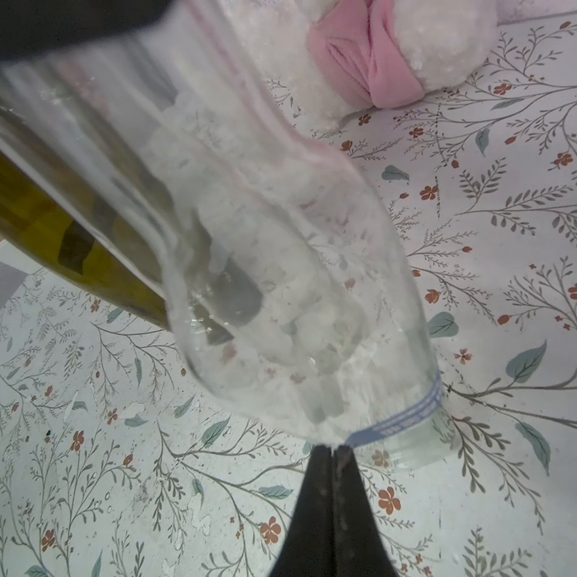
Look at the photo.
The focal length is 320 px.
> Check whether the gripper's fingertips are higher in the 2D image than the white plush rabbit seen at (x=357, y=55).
no
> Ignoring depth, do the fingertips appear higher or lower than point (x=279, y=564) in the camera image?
higher
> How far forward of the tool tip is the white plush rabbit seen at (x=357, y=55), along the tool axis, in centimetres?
29.9
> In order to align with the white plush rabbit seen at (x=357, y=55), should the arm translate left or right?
right
